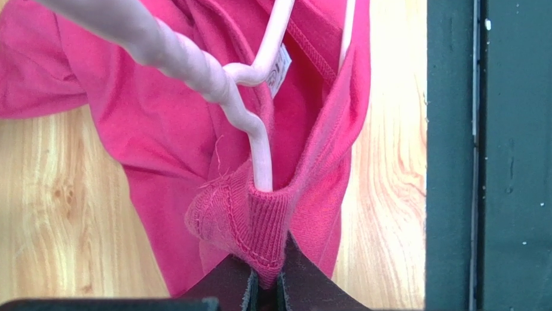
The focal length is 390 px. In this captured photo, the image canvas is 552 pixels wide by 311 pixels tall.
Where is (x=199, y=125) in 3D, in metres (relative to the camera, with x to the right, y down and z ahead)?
(-0.053, -0.021, 0.270)

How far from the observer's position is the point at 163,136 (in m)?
0.272

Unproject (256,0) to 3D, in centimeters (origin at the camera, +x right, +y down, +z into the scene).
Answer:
(-1.2, -9.7, 25.1)

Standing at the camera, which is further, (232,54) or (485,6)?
(485,6)

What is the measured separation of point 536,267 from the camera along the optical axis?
0.865 ft

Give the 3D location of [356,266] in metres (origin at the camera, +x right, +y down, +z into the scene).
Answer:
(0.058, 0.081, 0.278)

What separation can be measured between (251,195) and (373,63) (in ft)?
0.690

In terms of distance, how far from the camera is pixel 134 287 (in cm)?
29.2

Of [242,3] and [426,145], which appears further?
[426,145]

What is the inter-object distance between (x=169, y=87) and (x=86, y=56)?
6.0 cm

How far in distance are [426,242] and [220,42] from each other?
0.199 m

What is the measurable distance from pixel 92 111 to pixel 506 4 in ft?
0.976

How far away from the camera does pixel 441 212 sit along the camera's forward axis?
277mm

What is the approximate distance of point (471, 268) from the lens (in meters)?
0.274

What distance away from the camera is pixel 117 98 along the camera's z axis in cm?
27.4

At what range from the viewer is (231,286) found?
0.083 meters

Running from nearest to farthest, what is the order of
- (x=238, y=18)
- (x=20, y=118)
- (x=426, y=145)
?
(x=238, y=18) → (x=426, y=145) → (x=20, y=118)

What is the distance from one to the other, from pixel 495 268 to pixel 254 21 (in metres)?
0.236

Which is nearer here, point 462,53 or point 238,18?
point 238,18

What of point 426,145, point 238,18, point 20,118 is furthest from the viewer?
point 20,118

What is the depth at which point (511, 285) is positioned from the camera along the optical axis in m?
0.266

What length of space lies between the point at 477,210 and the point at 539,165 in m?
0.050

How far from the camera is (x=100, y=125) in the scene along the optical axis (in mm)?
275
